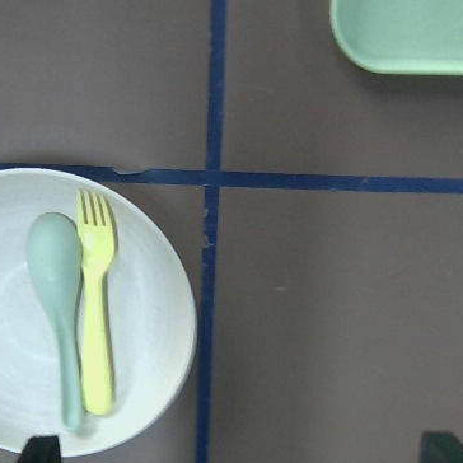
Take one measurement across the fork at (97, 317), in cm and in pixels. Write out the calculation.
Real span ≈ 15.6 cm
Edge pixels: (95, 192), (100, 414)
Span in pixels = √((100 − 95)² + (414 − 192)²) = 222 px
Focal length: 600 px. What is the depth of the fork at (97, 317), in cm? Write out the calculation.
Distance from the camera = focal length × real span / span in pixels = 600 × 15.6 / 222 = 42.2 cm
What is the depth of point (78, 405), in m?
0.420
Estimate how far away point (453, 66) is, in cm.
36.1
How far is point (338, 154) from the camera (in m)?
0.385
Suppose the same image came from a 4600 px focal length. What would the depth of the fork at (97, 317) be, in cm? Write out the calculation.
Distance from the camera = focal length × real span / span in pixels = 4600 × 15.6 / 222 = 323.2 cm
